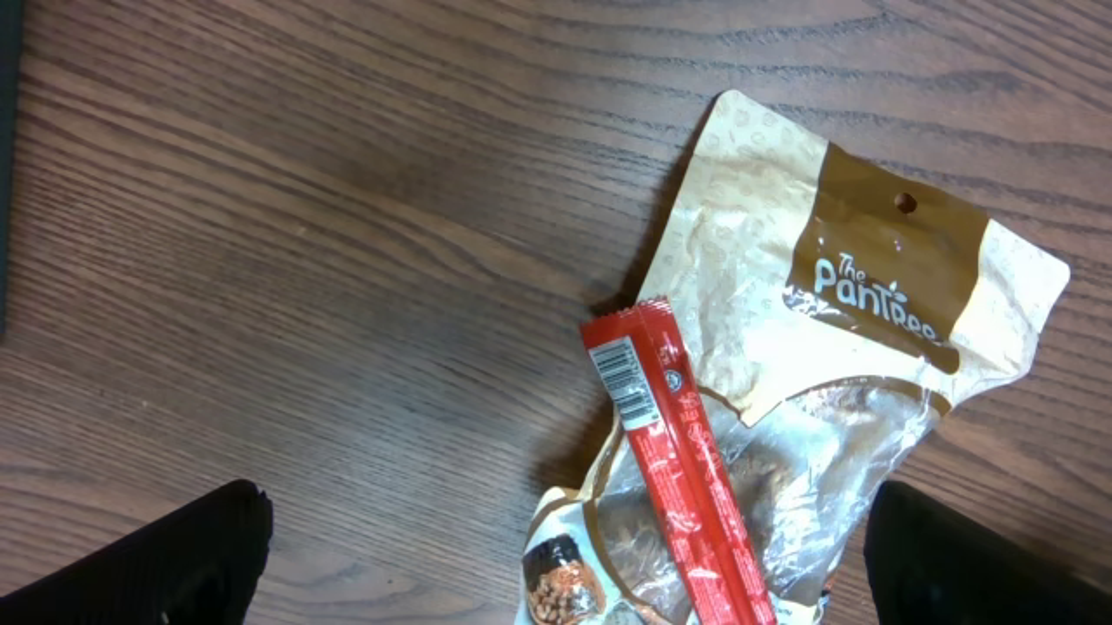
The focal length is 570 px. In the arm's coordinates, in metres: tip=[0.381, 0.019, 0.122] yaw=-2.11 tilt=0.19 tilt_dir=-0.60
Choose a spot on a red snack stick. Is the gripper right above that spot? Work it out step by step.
Red snack stick: pixel (631, 339)
Spot straight below the gripper: (552, 312)
Gap right in the image ≈ 0.028 m
Gap up in the image ≈ -0.004 m
Image right, in the arm's axes = (cos(yaw), sin(yaw)) = (cos(-2.11), sin(-2.11)) = (-0.513, -0.858)
Image up, in the arm's axes = (-sin(yaw), cos(yaw)) = (0.858, -0.513)
Move = gap right · image right + gap up · image up = 0.028 · (-0.513, -0.858) + (-0.004) · (0.858, -0.513) = (-0.018, -0.022) m
Goal = tip + move = (0.381, 0.019) + (-0.018, -0.022) = (0.363, -0.003) m
Length of the move = √((-0.018)² + (-0.022)²) = 0.028 m
Lined up (within 0.02 m)? 0.028 ≥ 0.02, so no
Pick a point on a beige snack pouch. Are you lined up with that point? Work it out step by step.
Beige snack pouch: pixel (862, 297)
Spot straight below the gripper: (552, 312)
Gap right in the image ≈ 0.107 m
Gap up in the image ≈ 0.013 m
Image right, in the arm's axes = (cos(yaw), sin(yaw)) = (cos(-2.11), sin(-2.11)) = (-0.513, -0.858)
Image up, in the arm's axes = (-sin(yaw), cos(yaw)) = (0.858, -0.513)
Move = gap right · image right + gap up · image up = 0.107 · (-0.513, -0.858) + 0.013 · (0.858, -0.513) = (-0.044, -0.098) m
Goal = tip + move = (0.381, 0.019) + (-0.044, -0.098) = (0.337, -0.079) m
Length of the move = √((-0.044)² + (-0.098)²) = 0.107 m
Lined up (within 0.02 m)? 0.107 ≥ 0.02, so no
